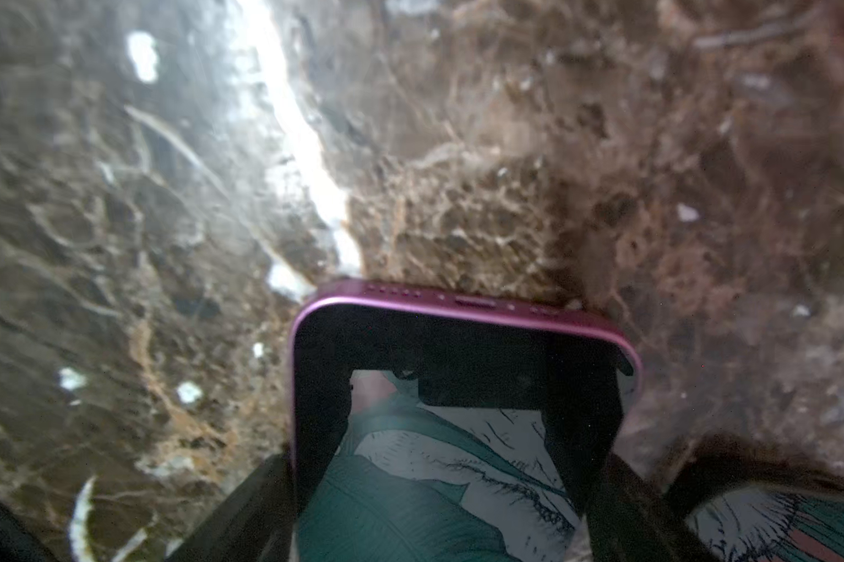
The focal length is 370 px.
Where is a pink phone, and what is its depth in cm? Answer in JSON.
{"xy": [464, 400], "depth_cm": 7.9}
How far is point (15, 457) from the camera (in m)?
0.10
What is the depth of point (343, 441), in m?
0.08
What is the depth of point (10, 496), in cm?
10.3
